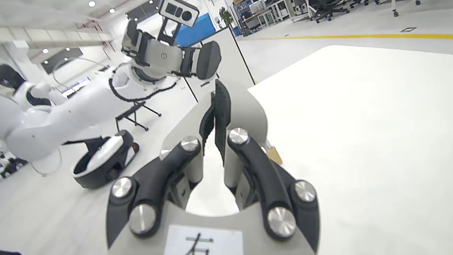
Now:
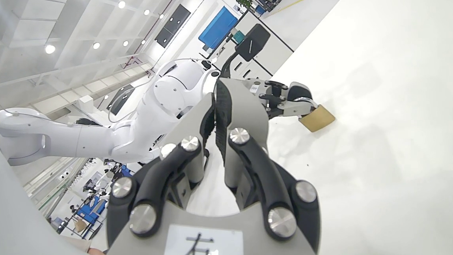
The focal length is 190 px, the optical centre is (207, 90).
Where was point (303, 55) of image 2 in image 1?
[268, 90]
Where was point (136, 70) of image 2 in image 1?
[92, 35]
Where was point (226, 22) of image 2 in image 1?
[204, 28]
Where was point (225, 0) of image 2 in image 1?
[210, 8]
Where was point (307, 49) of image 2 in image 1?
[273, 86]
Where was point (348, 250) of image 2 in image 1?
out of view
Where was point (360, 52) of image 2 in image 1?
[323, 110]
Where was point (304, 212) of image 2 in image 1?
on the gripper
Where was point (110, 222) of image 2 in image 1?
on the gripper
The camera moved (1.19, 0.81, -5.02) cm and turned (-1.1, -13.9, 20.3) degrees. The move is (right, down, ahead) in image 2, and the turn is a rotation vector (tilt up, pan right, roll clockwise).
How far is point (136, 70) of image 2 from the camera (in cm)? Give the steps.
Match in image 1: (92, 35)
Lens distortion: too large to triangulate
Depth ≈ 644.8 cm
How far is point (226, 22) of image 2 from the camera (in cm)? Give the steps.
Match in image 1: (204, 28)
Lens distortion: small
Corrected for the turn = (204, 28) rotated by (1.1, 13.9, -20.3) degrees = (227, 20)
Parallax in y = 20 − 22 = -2 px, too small to triangulate
Depth ≈ 212.3 cm
